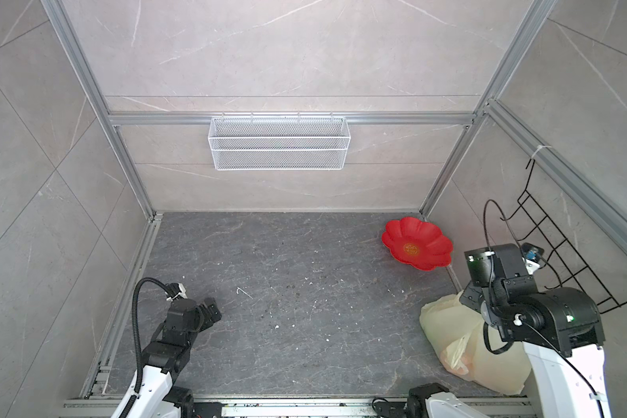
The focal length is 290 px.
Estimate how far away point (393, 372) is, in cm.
82.7
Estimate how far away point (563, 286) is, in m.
0.378
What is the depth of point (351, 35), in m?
0.762
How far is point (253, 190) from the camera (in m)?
1.171
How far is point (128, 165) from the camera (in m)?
1.047
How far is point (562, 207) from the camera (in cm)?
68.6
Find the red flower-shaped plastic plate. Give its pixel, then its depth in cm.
(420, 244), 112.4 cm
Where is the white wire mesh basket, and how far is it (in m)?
(323, 146), 0.898 m
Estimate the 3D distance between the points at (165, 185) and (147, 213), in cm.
16.5
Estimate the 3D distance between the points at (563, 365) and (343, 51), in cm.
81.4
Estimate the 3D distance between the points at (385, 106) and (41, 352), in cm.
117.0
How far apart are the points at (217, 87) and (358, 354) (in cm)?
90.6
